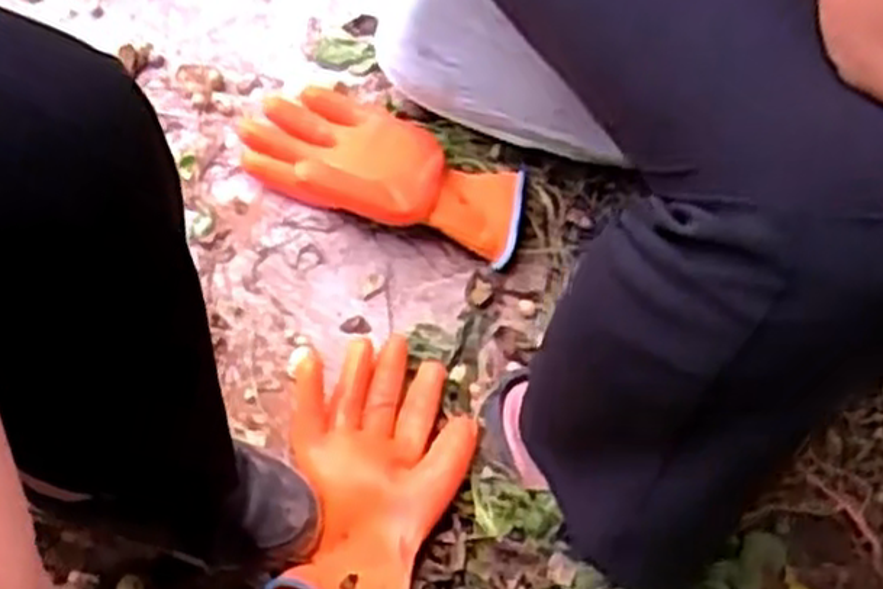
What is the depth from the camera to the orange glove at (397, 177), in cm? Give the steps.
Edges: (239, 121), (521, 217)
Real size across the line of sight ≈ 25.6 cm
Size in the image = √((521 − 239)² + (217 − 121)²) = 298 px
Focal length ≈ 1040 px
Distance from the camera = focal length × real size ÷ size in the image = 1040 × 25.6 ÷ 298 = 89.3 cm
